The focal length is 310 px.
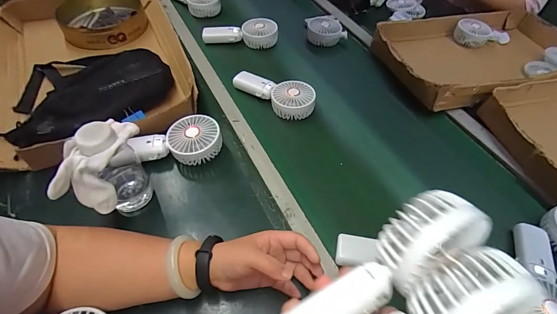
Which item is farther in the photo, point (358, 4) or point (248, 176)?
point (358, 4)

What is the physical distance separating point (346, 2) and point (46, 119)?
2.662 feet

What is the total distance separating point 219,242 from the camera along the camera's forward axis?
39.5 cm

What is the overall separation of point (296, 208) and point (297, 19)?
60.9 centimetres

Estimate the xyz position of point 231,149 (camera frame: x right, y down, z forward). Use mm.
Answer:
(-83, -13, 557)

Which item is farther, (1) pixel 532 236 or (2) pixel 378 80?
(2) pixel 378 80

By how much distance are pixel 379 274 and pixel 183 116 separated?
42.5 cm

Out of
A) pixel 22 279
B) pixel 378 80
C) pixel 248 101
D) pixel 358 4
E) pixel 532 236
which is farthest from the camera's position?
pixel 358 4

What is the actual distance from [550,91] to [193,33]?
838 millimetres

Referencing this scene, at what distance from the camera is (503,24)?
889mm

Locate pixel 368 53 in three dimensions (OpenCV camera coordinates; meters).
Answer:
(0.223, -0.255, 0.773)

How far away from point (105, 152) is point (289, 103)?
0.344 metres

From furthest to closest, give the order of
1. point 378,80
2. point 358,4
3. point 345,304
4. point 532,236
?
point 358,4, point 378,80, point 532,236, point 345,304

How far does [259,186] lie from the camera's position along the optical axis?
1.690ft

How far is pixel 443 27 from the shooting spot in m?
0.840

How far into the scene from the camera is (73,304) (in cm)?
35.6

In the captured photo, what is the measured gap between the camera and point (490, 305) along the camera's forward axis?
0.612 ft

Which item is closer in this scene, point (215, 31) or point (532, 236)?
point (532, 236)

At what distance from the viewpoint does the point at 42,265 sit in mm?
331

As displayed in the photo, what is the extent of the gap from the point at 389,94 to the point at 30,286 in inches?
27.31

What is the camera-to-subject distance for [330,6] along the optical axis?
36.20 inches

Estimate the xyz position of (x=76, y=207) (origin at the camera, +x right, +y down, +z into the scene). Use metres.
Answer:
(-0.325, 0.081, 0.516)

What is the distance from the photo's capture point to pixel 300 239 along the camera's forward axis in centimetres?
38.0
